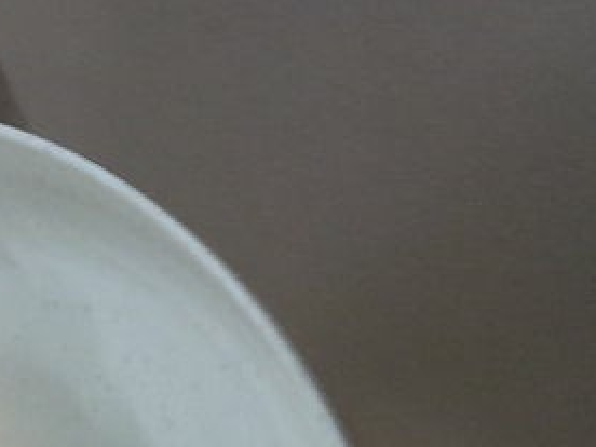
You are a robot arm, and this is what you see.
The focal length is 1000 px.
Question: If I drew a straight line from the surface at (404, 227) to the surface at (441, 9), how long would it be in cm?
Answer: 5.5

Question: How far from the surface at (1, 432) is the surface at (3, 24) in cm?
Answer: 13.7

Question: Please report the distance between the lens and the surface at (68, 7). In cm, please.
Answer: 28.9

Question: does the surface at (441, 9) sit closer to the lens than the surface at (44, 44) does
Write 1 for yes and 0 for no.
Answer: 1

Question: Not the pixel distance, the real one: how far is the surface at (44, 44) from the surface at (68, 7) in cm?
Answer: 1.3

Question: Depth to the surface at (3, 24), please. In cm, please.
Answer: 29.8

